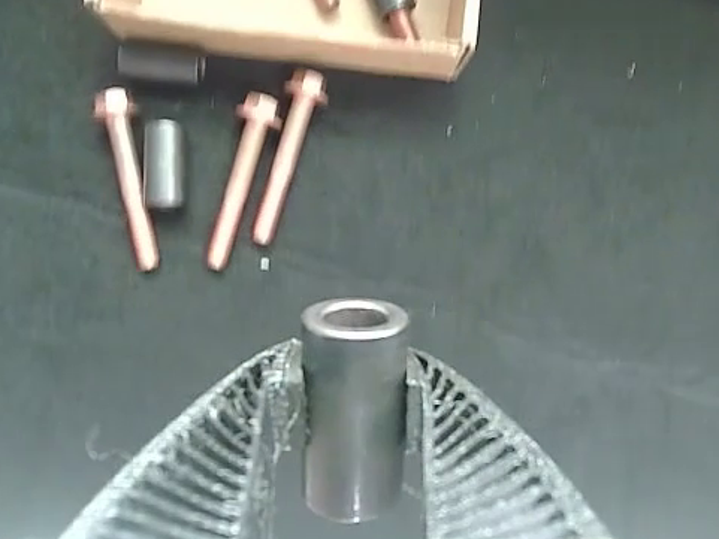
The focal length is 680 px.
> Tell me if the point at (594, 278) is farther away than the dark upright sleeve at (353, 415).
Yes
> The point at (507, 60) and the point at (307, 285): distance? A rough figure will do. Tell me briefly.
approx 0.14 m
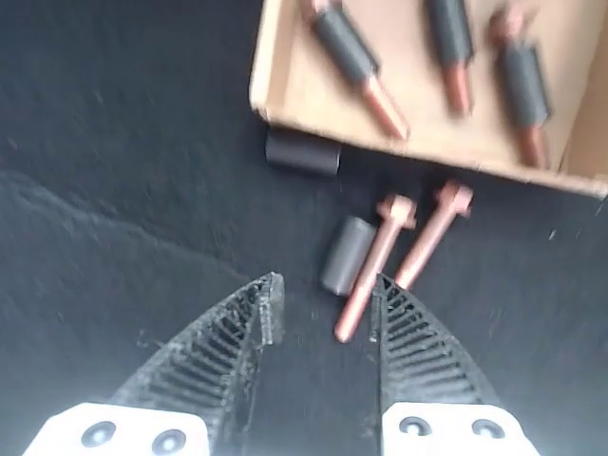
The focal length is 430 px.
> The cardboard box at (295, 95) and the point at (121, 78): distance? A rough figure will do. Tell me briefly.
approx 0.10 m
